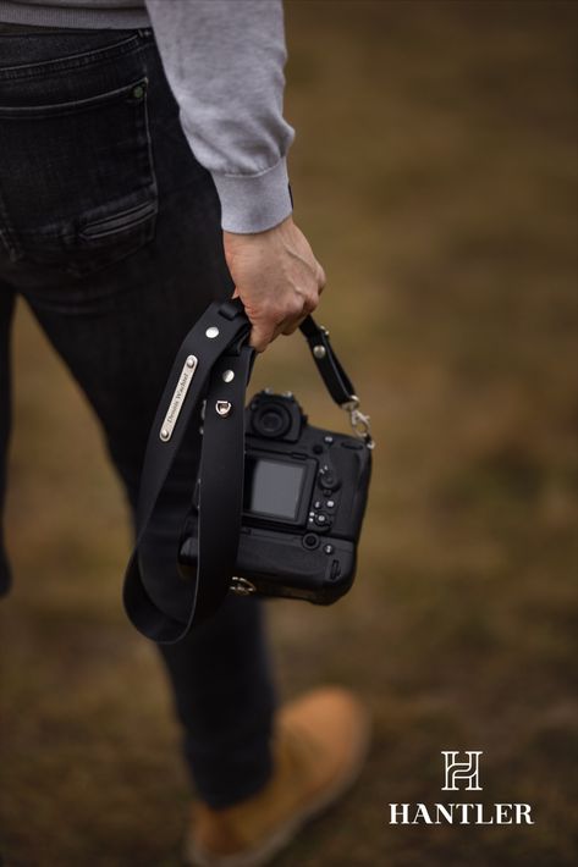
Input: From the camera, how far is the metal name tag at [179, 398]?
Output: around 44.9 in
Input: From the camera, how far is the black dslr camera at [293, 507]?
Output: around 47.1 in
Input: From the camera, how far is the strap buckle at [358, 420]?
Output: around 49.3 in
Input: From the camera, how far is the spot at [185, 204]?
Output: around 46.7 in
Input: From the camera, how far is the spot at [248, 568]?
Output: around 46.2 in
Input: From the camera, how far is the spot at [94, 340]?
Output: around 48.0 in
Input: Tell me the distance from the viewpoint to the spot at [60, 26].
Output: around 43.2 in
